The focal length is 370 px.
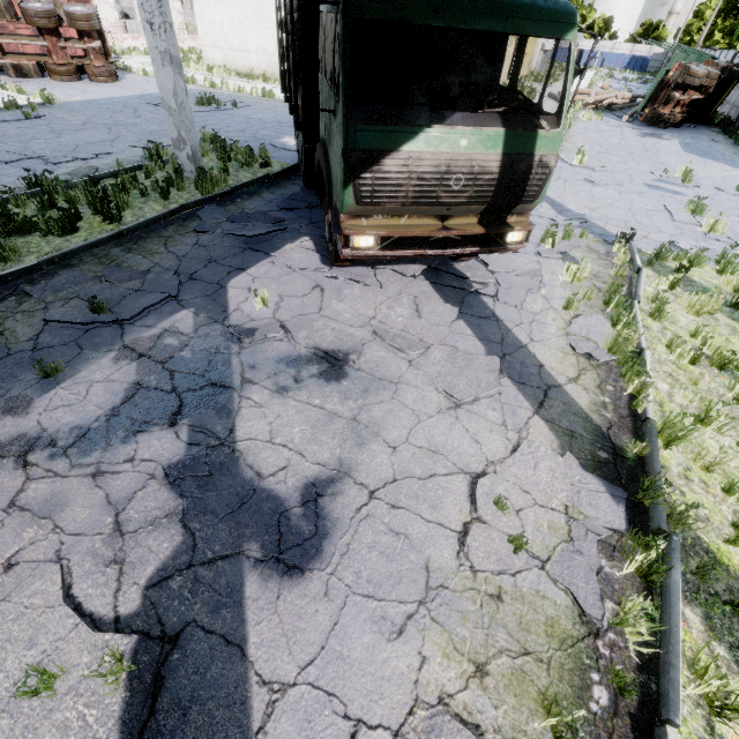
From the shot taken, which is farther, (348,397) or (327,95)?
(327,95)

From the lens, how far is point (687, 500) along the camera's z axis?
3809mm

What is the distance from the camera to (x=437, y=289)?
253 inches

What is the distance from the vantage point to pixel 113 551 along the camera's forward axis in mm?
3059

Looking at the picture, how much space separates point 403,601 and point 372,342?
3247mm

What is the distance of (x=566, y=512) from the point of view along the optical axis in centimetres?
362

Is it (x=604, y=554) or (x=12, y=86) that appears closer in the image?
(x=604, y=554)

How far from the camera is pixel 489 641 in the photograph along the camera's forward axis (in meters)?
2.80

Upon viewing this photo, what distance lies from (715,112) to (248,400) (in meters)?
36.9

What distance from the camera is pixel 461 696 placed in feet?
8.39

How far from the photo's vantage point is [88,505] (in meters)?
3.32

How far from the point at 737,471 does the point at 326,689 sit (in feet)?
15.7

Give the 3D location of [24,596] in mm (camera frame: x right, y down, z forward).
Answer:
(-2569, 1691, 2754)

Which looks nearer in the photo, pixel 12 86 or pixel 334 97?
pixel 334 97

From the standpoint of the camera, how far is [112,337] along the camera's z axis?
16.3ft

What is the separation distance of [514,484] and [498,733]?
1936mm

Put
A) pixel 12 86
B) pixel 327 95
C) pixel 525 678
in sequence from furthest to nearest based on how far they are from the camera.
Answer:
1. pixel 12 86
2. pixel 327 95
3. pixel 525 678

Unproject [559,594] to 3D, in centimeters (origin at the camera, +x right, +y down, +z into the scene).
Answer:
(158, 187, 308)

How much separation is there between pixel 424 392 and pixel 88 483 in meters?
3.62

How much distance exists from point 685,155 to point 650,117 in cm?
680

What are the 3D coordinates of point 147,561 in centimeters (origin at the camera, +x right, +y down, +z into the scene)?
(-182, 157, 302)

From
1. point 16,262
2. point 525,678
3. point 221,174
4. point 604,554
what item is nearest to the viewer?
point 525,678

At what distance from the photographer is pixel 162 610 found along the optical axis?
2.79 meters
